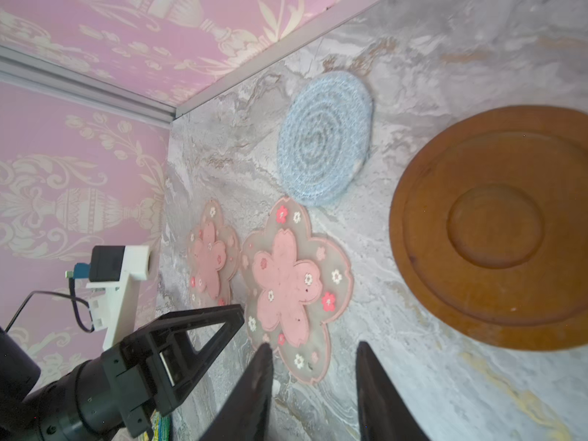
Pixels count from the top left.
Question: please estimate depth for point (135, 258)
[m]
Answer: 0.246 m, roughly.

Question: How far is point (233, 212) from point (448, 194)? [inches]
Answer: Looks like 9.8 in.

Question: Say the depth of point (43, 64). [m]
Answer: Depth: 0.427 m.

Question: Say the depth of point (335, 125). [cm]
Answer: It's 19.6 cm away.

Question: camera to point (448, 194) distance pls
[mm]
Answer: It's 134 mm away.

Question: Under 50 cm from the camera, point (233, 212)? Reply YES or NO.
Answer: YES

